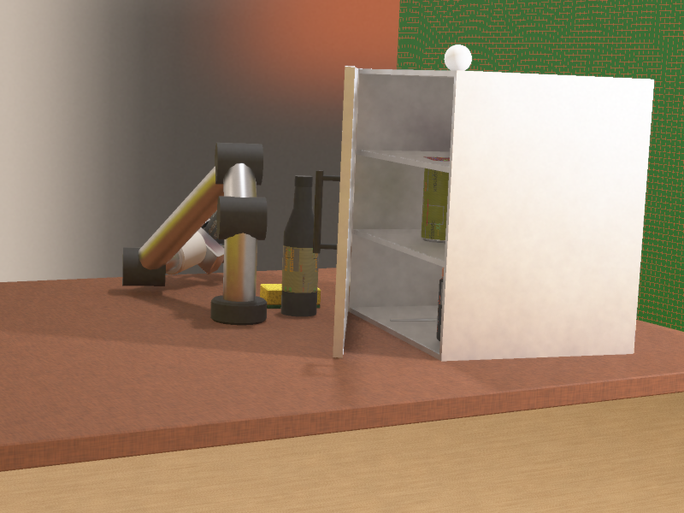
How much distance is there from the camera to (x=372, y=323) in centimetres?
209.7

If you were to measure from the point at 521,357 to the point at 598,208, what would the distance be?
0.248 metres

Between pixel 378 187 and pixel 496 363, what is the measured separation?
46.6cm

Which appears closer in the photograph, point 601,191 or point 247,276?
point 601,191

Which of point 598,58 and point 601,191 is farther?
point 598,58

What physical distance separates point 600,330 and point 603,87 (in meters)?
0.359

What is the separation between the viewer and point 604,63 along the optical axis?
620.7 cm

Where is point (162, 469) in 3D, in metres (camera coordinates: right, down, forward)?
(-0.597, 0.707, 4.275)

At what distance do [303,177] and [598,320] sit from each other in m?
0.537

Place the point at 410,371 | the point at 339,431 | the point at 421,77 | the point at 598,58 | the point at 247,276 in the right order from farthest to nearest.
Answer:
the point at 598,58
the point at 421,77
the point at 247,276
the point at 410,371
the point at 339,431

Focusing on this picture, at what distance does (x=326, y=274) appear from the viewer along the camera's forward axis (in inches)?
102.88

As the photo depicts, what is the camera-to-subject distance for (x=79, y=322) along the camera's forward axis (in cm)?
200.7

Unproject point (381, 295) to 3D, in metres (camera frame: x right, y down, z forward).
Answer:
(0.068, 0.067, 2.215)

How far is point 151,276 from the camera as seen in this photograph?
226.8 cm

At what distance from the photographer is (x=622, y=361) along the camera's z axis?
6.208 feet

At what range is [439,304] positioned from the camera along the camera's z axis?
75.49 inches

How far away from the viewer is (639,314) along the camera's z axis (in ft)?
19.973
